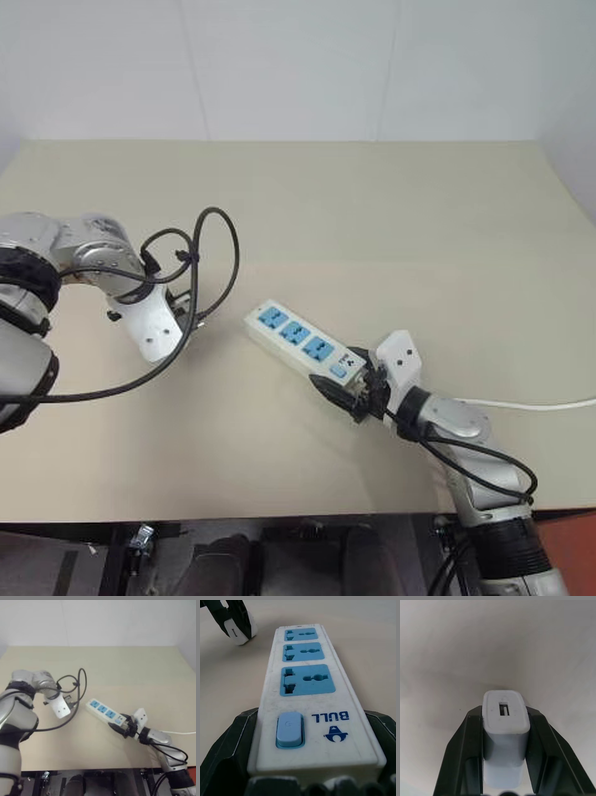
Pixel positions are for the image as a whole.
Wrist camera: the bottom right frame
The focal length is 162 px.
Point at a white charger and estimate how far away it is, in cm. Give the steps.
Location: (505, 734)
Edge pixels: (487, 740), (527, 738)
Apparent size = √((527 - 487)² + (740 - 738)²) = 40 px
Real size ≈ 1.8 cm
Distance = focal length × real size / apparent size = 162 × 1.8 / 40 = 7.3 cm
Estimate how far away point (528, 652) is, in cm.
8.9
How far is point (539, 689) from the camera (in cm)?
9.9
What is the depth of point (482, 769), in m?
0.064
